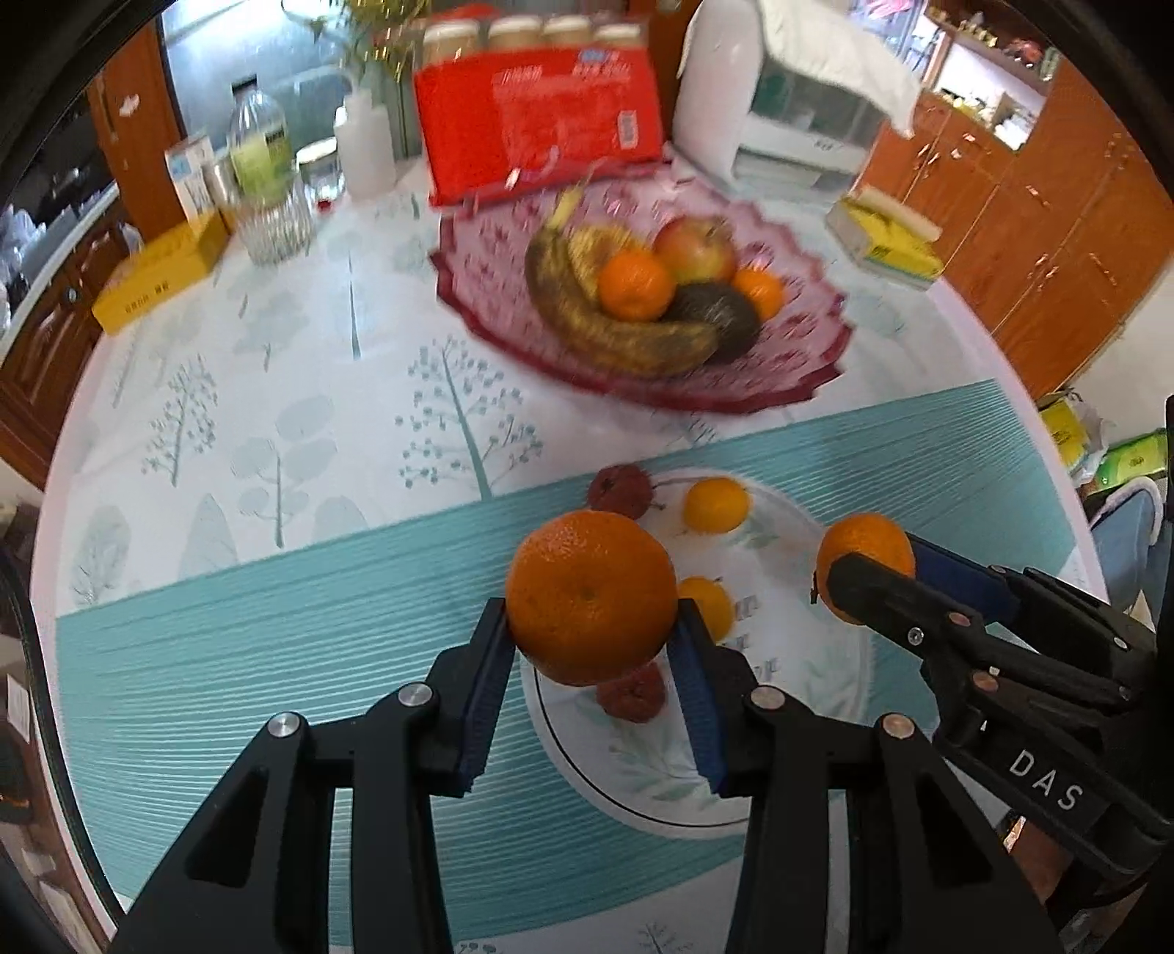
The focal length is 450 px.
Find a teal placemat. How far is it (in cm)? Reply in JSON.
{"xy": [352, 627], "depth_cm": 20.4}
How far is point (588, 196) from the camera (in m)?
0.315
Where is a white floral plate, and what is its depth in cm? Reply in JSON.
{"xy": [637, 773], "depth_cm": 18.8}
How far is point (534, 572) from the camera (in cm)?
10.9
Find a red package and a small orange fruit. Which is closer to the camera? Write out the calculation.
Red package: at (519, 120), depth ≈ 31.6 cm
Small orange fruit: at (593, 581), depth ≈ 10.5 cm
Compare the depths: 10.5 < 31.6
Answer: small orange fruit
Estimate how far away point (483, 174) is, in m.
0.342
